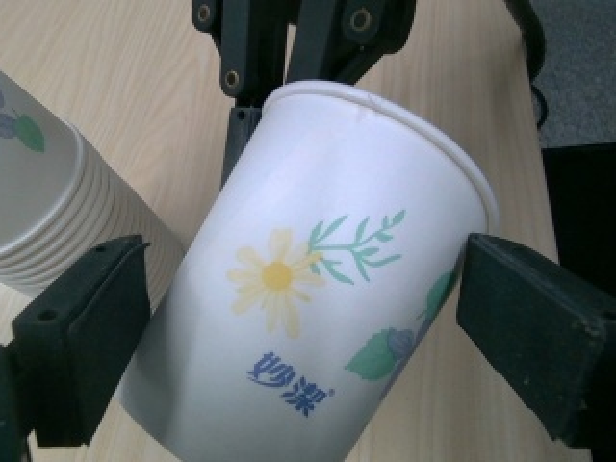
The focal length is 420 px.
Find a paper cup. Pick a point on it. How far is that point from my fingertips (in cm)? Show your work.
Where the fingertips would meet: pixel (297, 259), depth ≈ 11.4 cm
Paper cup: pixel (291, 322), depth ≈ 7.6 cm
Ahead = object depth - fingertip depth = 7.6 - 11.4 = -3.8 cm
Right of the fingertips ≈ -0.4 cm
Down from the fingertips ≈ 0.9 cm
Straight-line distance = √(ahead² + right² + down²) = √((-3.8)² + (-0.4)² + 0.9²) = 3.9 cm
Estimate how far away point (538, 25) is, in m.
0.242
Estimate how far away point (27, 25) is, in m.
0.457
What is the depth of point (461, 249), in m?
0.086
